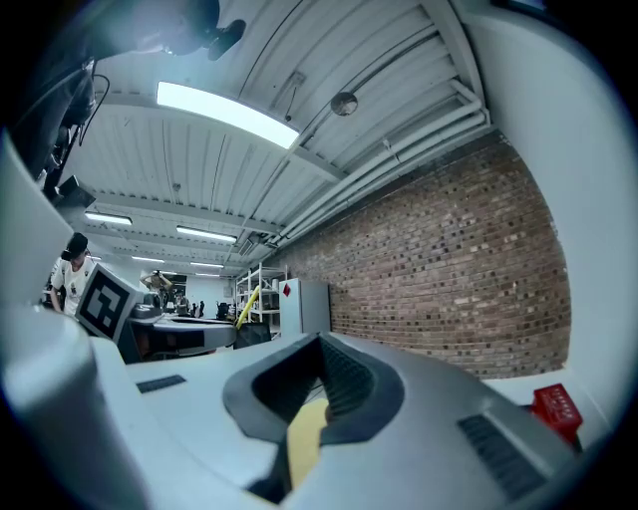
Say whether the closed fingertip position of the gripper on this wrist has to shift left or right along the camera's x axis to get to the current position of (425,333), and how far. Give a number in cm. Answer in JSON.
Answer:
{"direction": "right", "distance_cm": 98.6}

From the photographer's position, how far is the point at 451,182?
1097mm

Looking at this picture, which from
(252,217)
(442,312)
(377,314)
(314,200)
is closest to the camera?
(442,312)

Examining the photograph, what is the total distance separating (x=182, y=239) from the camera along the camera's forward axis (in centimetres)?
320.0

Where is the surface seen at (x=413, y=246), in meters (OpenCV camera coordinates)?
(0.929, -0.098, 1.370)

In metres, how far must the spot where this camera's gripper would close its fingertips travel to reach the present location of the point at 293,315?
1.866

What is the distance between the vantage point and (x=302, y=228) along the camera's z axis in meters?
2.587

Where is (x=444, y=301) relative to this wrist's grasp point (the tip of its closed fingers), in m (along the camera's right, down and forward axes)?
(1.100, 0.346, 0.978)

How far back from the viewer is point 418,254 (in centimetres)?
132.5

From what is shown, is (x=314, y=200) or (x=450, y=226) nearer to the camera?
(x=450, y=226)

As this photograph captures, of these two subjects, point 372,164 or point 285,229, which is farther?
point 285,229

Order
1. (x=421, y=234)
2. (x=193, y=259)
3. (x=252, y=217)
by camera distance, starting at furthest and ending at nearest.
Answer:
(x=193, y=259), (x=252, y=217), (x=421, y=234)

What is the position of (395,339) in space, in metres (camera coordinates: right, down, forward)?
(0.779, 0.865, 1.362)

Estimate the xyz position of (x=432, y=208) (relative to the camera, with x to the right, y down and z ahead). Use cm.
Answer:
(109.5, -46.8, 124.6)

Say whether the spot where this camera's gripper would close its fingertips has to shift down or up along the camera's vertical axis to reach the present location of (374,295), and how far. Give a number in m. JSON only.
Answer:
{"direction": "down", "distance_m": 0.393}

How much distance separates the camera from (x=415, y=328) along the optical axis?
123.7cm

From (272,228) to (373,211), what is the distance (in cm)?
206.1

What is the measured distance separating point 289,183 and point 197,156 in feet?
4.139

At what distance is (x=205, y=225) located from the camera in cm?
279.1

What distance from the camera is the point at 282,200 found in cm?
240.8

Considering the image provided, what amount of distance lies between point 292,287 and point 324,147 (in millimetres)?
1736

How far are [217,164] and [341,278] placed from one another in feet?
7.235

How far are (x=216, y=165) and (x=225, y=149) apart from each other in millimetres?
297

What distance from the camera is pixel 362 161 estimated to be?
172.6cm

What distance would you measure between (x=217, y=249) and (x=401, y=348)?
4568 mm

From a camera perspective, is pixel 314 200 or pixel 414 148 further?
pixel 314 200

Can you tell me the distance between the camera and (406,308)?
52.85 inches
